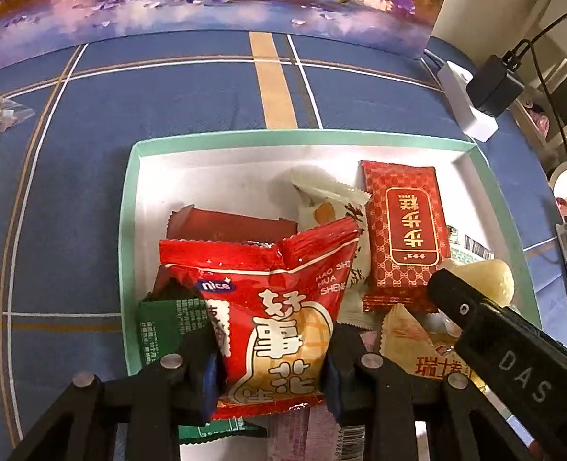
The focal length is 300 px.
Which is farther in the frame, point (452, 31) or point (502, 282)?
point (452, 31)

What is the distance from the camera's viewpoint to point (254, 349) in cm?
7.9

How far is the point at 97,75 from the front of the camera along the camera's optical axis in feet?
0.690

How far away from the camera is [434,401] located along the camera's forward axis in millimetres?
64

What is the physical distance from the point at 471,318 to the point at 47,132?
31.0 cm

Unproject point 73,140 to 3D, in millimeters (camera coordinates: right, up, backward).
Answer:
(-164, 71, -180)

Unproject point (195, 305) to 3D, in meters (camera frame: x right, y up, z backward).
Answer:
(-0.040, -0.035, -0.127)

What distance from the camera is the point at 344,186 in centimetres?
19.4

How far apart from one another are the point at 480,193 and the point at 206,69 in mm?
281

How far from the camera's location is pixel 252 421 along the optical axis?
0.391 ft

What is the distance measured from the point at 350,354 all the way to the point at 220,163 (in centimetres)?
14.8

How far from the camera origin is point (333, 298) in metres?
0.089

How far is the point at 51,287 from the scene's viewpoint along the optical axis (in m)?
0.138

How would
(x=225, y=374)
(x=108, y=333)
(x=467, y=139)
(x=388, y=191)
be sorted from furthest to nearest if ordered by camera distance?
1. (x=467, y=139)
2. (x=388, y=191)
3. (x=108, y=333)
4. (x=225, y=374)

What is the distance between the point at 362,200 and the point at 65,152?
223 mm

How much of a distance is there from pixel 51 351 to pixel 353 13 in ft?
1.388

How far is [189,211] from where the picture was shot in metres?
0.153

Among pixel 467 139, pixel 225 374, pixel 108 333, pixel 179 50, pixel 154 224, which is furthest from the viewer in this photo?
pixel 467 139

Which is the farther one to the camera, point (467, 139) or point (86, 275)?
point (467, 139)

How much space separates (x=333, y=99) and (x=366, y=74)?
2.96 inches

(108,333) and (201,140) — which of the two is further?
(201,140)

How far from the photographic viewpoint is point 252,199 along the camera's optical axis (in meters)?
0.187

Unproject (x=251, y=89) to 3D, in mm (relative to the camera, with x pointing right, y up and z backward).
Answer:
(-26, 122, -233)
